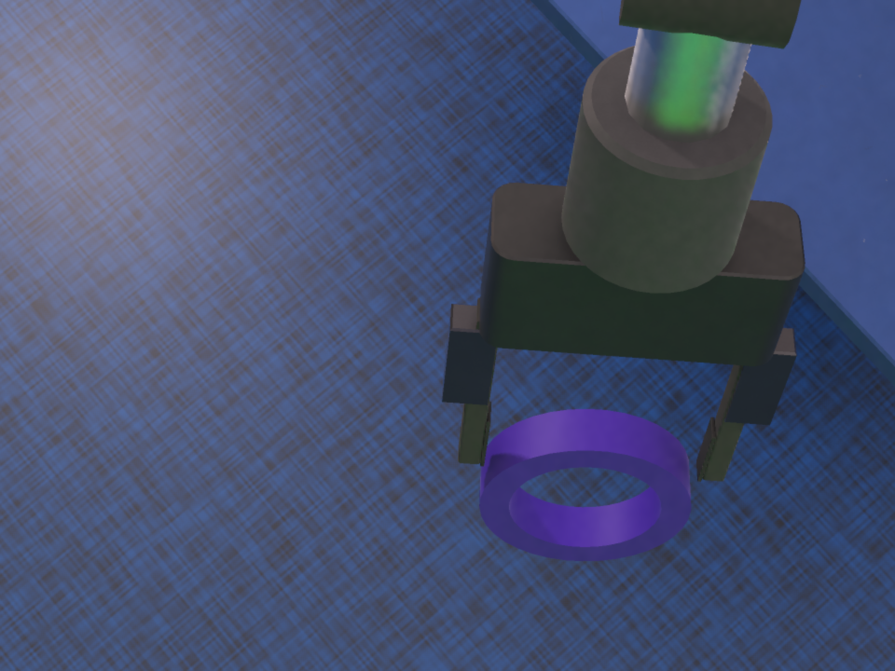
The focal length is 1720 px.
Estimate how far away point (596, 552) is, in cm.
89.2
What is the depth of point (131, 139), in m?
1.780
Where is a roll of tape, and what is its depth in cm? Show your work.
Location: (584, 448)
Opposite edges: (480, 485), (689, 485)
Span in the image = 689 − 480 = 209 px
True span ≈ 10.2 cm
Depth = focal length × true span ÷ span in the image = 1720 × 10.2 ÷ 209 = 83.9 cm
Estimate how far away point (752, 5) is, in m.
0.571
